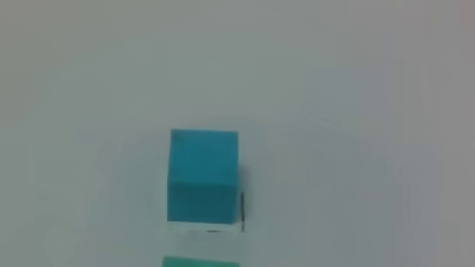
Q: Give your best guess for how wide the sky-blue cube at <203, 171> is.
(A) 6.7 cm
(B) 4.0 cm
(C) 19.3 cm
(D) 11.4 cm
A: B
Q: Find the distance between the sky-blue cube at <203, 171> and the camera.
(A) 28.3 cm
(B) 19.2 cm
(C) 41.7 cm
A: C
